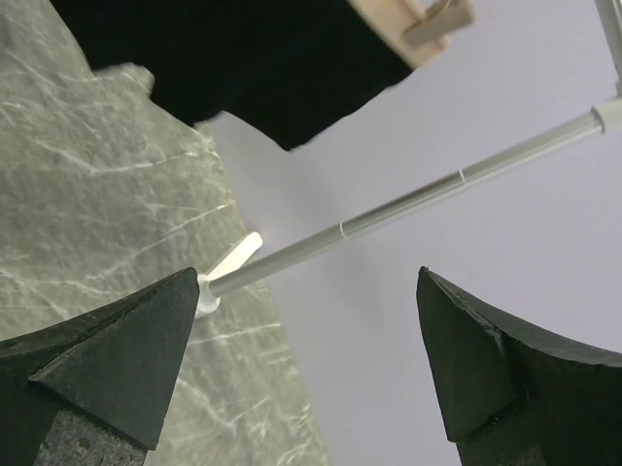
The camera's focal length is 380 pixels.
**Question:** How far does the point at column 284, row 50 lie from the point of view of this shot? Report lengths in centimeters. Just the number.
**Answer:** 30.9

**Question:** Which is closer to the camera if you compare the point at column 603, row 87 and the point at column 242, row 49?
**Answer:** point at column 242, row 49

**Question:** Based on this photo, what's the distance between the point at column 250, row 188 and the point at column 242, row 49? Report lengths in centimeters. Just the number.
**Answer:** 41.2

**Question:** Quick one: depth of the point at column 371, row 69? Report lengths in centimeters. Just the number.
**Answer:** 34.5

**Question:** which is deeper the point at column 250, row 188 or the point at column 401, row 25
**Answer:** point at column 250, row 188

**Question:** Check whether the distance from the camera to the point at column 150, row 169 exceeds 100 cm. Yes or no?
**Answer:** no

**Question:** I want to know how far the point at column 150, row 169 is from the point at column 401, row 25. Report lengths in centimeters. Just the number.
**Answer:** 39.4

